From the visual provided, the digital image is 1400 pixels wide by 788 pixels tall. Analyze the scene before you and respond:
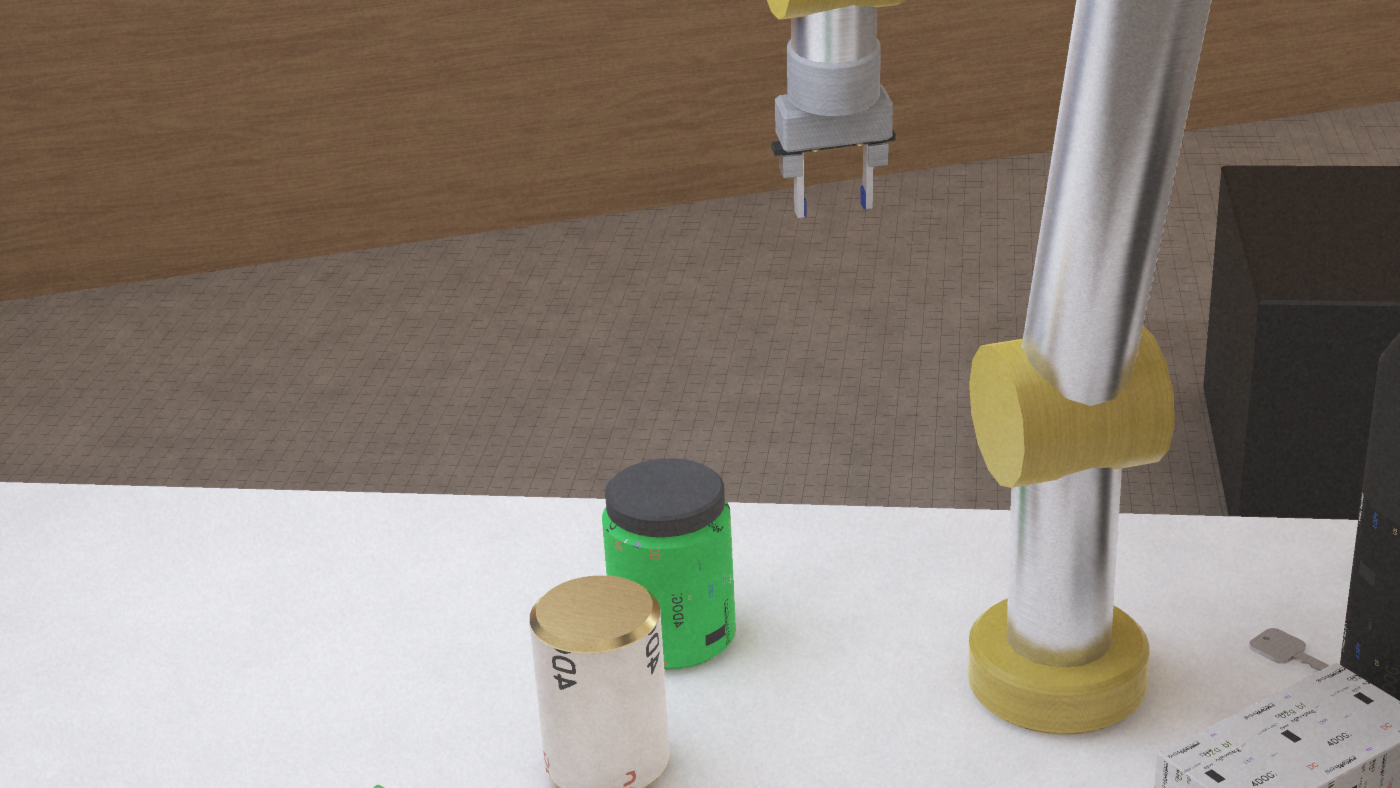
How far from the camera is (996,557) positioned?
4.387ft

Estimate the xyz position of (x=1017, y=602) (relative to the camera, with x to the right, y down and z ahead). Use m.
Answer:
(0.187, 0.123, 1.164)

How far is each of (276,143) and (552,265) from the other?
497 mm

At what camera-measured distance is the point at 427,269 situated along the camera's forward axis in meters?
3.294

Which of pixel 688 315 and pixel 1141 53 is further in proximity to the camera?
pixel 688 315

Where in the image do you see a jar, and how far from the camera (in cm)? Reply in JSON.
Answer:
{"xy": [675, 552], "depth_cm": 119.4}

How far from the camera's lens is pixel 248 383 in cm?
295.5

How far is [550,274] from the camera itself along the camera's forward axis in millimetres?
3252

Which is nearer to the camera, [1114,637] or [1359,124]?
[1114,637]

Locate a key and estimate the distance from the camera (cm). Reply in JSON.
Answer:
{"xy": [1283, 648], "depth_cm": 122.6}

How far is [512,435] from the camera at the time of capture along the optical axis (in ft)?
9.101

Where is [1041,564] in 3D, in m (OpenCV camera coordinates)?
(0.197, 0.098, 1.138)

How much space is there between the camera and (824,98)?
1.428 metres

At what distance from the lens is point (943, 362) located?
290.9 cm

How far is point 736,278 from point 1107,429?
2138 mm

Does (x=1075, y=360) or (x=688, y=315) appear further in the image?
(x=688, y=315)

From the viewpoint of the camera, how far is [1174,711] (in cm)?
118.0

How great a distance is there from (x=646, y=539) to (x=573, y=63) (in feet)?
7.329

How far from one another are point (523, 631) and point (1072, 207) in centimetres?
48.6
